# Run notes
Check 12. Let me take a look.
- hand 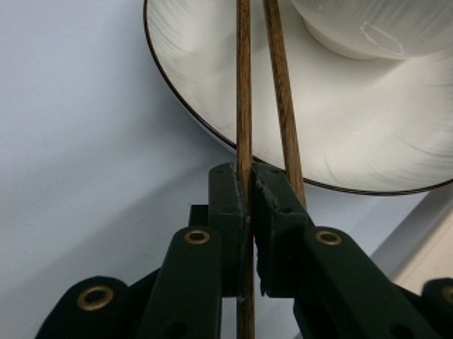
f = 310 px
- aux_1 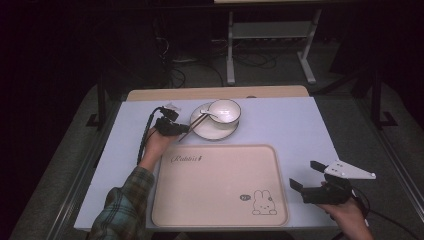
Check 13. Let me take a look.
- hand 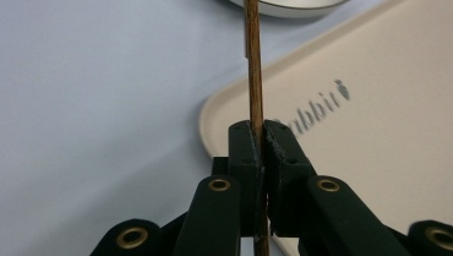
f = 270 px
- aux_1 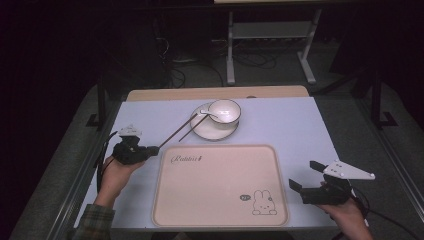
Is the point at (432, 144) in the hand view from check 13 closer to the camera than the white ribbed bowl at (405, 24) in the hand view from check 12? No.
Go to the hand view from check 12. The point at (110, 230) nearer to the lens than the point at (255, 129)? Yes.
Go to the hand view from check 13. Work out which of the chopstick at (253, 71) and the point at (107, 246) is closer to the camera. The point at (107, 246).
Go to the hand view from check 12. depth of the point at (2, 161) 13.0 cm.
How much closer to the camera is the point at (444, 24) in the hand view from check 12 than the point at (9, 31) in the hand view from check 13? 8.8 cm.
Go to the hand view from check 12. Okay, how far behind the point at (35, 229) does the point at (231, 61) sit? 4.1 cm.
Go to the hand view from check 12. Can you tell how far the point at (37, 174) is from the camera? 13.0 cm.
